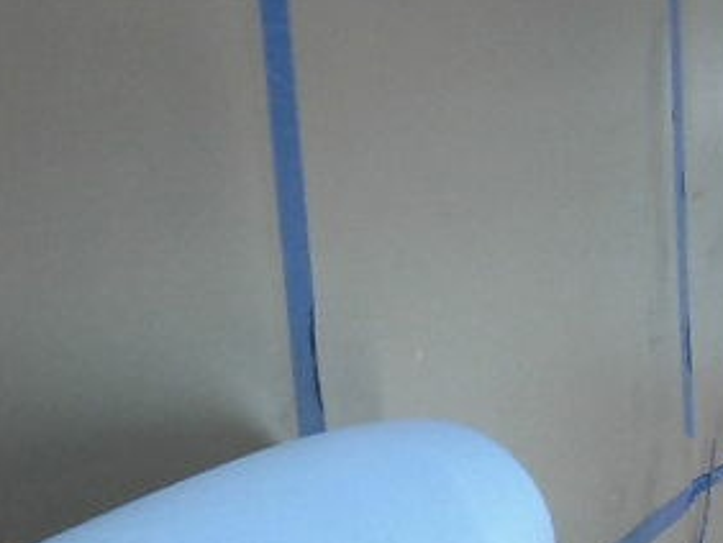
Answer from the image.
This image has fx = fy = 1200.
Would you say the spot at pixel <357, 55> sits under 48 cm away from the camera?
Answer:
Yes.
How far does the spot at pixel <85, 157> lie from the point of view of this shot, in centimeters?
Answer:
22 cm.
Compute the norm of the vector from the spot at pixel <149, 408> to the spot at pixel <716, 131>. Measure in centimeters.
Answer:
34 cm.
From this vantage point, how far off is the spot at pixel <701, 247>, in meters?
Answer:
0.48 m.
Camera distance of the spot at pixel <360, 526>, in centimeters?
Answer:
19 cm.
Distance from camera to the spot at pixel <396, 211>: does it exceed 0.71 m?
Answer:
No.
